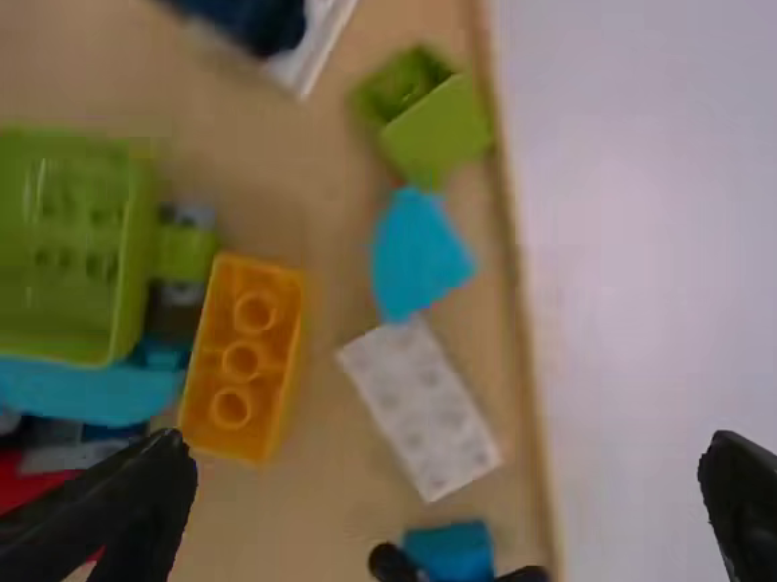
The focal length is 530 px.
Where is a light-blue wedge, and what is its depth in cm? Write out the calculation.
Position in the image: (419, 252)
Endpoints: (386, 211), (435, 301)
Apparent size = sqrt((435 - 386)^2 + (301 - 211)^2) = 102 px
Actual size: about 3.2 cm
Depth = focal length * actual size / apparent size = 530 * 3.2 / 102 = 16.6 cm
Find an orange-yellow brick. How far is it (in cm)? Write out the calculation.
Position in the image: (243, 358)
Endpoints: (224, 458), (270, 262)
Apparent size = sqrt((270 - 224)^2 + (458 - 262)^2) = 201 px
Actual size: about 6.4 cm
Depth = focal length * actual size / apparent size = 530 * 6.4 / 201 = 16.9 cm
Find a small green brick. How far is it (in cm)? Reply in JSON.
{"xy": [436, 132], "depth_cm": 16.5}
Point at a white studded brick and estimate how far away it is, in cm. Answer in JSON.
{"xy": [419, 406], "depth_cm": 18.8}
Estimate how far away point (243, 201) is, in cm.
18.9
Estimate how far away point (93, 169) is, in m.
0.15
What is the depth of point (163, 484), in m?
0.09
